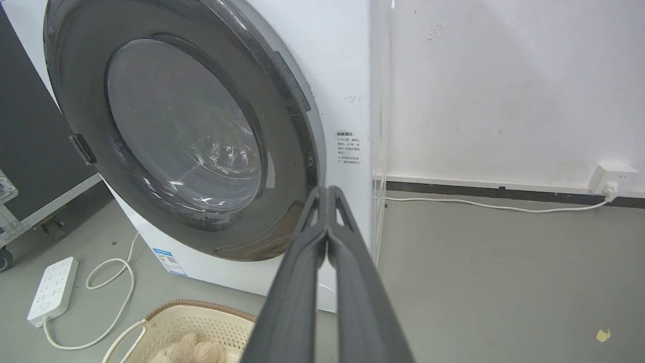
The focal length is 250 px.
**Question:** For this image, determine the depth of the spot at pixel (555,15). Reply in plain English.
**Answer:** It's about 572 millimeters away.

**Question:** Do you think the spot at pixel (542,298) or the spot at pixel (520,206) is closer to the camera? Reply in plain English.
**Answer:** Closer: the spot at pixel (542,298)

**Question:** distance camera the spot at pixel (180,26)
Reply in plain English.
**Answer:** About 271 millimeters.

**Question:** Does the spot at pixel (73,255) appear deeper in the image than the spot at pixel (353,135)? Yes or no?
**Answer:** yes

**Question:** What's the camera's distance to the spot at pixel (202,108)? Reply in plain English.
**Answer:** Its depth is about 410 millimeters.

